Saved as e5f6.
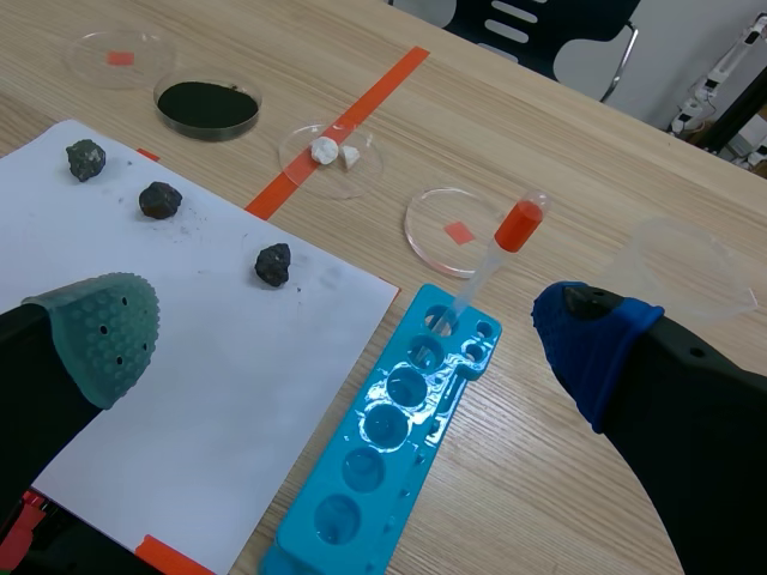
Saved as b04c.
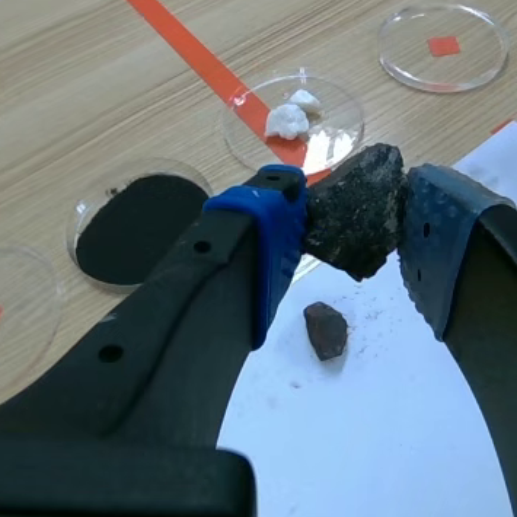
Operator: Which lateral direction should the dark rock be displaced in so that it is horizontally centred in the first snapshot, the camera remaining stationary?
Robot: Right
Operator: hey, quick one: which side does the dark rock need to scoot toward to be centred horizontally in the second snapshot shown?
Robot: Left
